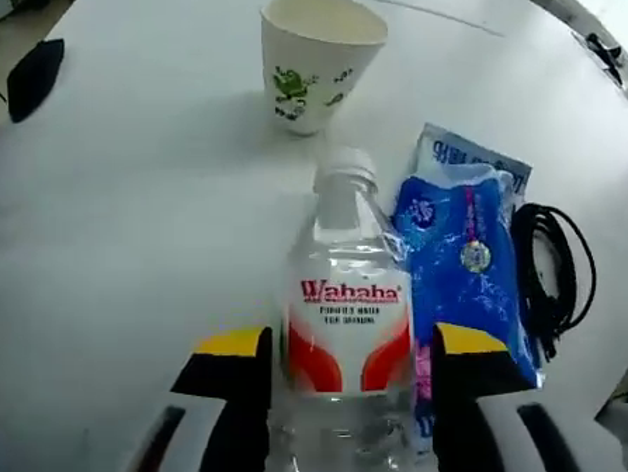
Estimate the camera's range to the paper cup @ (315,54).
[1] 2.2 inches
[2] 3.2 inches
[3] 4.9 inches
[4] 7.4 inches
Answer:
[3] 4.9 inches
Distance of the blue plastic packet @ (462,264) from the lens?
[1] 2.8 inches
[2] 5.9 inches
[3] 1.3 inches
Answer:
[2] 5.9 inches
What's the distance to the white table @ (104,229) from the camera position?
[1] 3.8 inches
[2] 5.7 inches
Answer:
[2] 5.7 inches
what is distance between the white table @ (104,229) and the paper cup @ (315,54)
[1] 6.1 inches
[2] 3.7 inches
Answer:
[1] 6.1 inches
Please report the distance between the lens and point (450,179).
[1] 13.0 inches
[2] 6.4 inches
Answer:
[2] 6.4 inches
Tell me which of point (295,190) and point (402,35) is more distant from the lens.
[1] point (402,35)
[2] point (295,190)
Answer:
[1] point (402,35)
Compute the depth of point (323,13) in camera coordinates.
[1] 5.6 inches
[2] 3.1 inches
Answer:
[1] 5.6 inches
